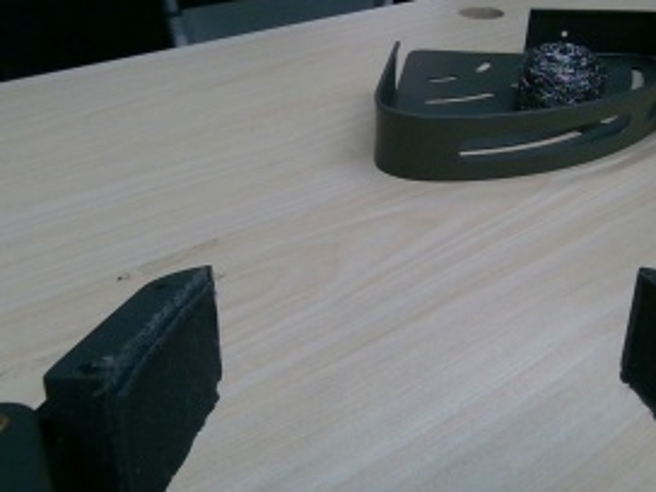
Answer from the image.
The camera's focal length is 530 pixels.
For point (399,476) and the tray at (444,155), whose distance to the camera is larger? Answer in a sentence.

Between point (399,476) and the tray at (444,155), the more distant from the lens is the tray at (444,155).

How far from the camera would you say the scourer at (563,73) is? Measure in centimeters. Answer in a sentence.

The scourer at (563,73) lies at roughly 33.4 centimeters from the camera.

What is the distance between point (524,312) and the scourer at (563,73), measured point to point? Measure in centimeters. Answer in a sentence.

Measured in 3D, the distance from point (524,312) to the scourer at (563,73) is 19.5 centimeters.

